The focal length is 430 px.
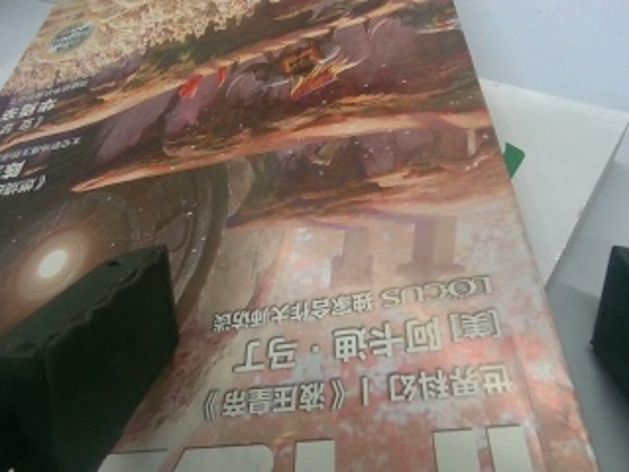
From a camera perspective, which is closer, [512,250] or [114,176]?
[512,250]

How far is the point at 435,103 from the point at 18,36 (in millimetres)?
290

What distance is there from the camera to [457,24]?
0.12m

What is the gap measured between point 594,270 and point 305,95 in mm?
91

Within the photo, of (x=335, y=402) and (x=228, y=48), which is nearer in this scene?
(x=335, y=402)

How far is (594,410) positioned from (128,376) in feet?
0.29

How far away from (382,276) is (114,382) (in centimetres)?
5.1

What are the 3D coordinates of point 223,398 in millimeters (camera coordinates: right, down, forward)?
(-18, 32, 86)

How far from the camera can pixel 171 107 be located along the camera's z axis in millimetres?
145

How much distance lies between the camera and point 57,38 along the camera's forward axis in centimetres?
20.1

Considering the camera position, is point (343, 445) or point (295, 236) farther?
point (295, 236)

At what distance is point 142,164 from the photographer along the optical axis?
5.27 inches

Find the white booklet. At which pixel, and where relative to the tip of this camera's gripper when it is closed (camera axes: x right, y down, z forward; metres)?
[561,148], offset (0.042, -0.027, -0.013)

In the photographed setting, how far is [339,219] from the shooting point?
0.10 metres

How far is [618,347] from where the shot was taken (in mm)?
72

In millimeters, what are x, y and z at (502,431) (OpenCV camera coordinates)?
(30, 31, 66)

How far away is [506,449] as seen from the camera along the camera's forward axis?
0.213 feet

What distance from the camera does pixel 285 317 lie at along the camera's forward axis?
0.297ft

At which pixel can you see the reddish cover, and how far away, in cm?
[305, 244], 9.9 cm
